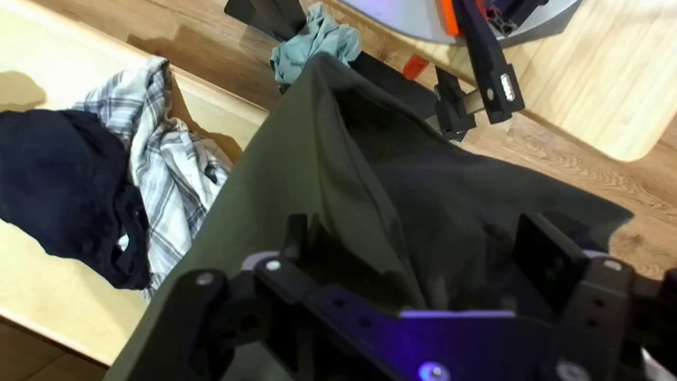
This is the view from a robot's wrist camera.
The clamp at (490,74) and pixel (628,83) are 5 inches apart.
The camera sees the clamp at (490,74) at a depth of 11 inches.
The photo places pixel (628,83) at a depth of 12 inches.
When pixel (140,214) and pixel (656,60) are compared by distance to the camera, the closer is pixel (656,60).
